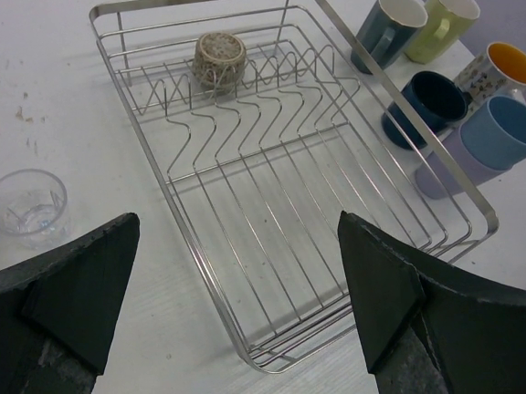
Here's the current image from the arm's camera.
[request] If image x increased to the left instead, would the x of the speckled cup near (219, 52) minus the x of the blue cup near (433, 95) be negative or positive?
[reply] positive
[request] If the robot clears objects from left to right in the image, which does it pick first, the blue cup near (433, 95) or the speckled cup near (219, 52)?
[reply] the speckled cup
